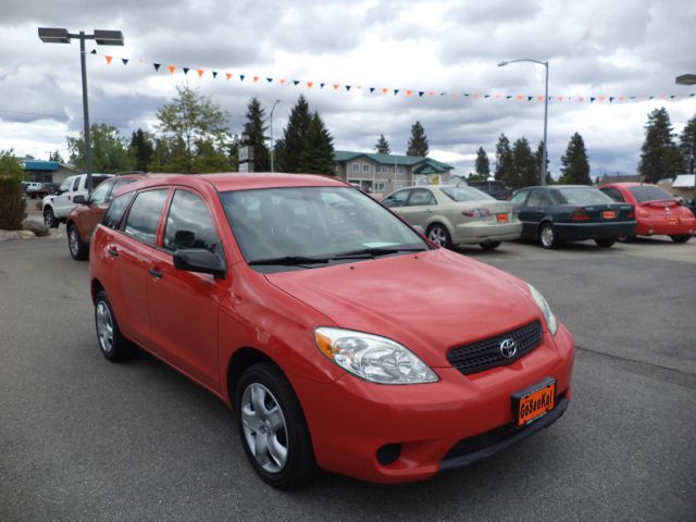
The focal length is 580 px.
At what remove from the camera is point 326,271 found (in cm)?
318

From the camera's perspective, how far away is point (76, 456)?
3.26m

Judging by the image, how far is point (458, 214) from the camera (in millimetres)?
11539

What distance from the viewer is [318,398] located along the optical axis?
8.35ft

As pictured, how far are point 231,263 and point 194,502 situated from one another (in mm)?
1235

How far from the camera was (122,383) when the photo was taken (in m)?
4.43

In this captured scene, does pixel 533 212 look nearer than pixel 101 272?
No

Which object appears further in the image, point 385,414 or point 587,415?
point 587,415

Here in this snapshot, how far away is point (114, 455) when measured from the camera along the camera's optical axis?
3.26 m

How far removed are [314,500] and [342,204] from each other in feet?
6.57

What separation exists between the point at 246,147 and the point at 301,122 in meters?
59.6

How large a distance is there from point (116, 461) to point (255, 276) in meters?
1.29

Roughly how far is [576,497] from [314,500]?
1.25 m

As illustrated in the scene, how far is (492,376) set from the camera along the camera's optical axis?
2629 mm

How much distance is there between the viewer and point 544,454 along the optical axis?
3176 mm

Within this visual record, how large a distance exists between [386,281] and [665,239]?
14459 mm

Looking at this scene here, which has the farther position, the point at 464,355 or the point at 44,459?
the point at 44,459

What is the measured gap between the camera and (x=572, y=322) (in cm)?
612

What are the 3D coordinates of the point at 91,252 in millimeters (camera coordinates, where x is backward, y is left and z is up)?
(-5281, 2337, 74)

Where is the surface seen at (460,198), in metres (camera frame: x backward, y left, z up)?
(-11.91, -2.32, 1.29)

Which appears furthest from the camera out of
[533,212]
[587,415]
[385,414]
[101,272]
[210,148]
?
[210,148]

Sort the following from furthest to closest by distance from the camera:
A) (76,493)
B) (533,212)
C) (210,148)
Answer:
(210,148)
(533,212)
(76,493)

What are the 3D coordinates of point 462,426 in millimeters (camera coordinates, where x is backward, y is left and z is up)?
(-2484, -493, -712)
